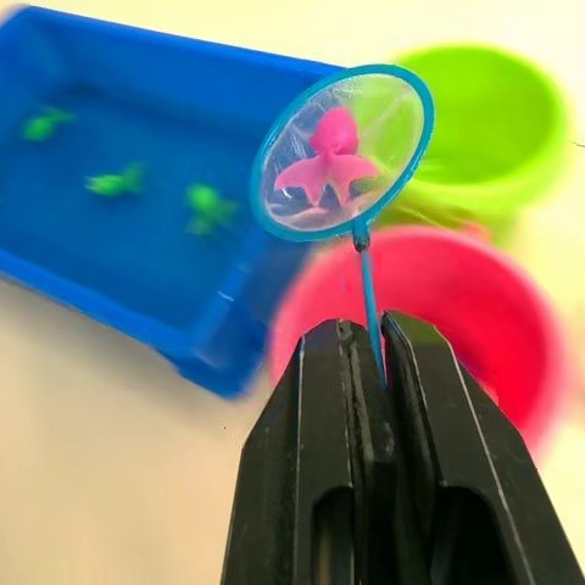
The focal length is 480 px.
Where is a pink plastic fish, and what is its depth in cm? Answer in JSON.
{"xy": [338, 167], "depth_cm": 17.1}
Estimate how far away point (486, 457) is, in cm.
5.9
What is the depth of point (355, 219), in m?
0.168
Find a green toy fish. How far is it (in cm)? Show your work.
Position in the image: (107, 185)
Opposite edges: (86, 187), (142, 177)
Apparent span = sqrt((142 - 86)^2 + (187 - 177)^2) = 57 px
Actual span: about 4.1 cm
Distance = focal length * actual span / apparent span = 480 * 4.1 / 57 = 34.5 cm
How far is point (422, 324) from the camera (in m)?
0.081
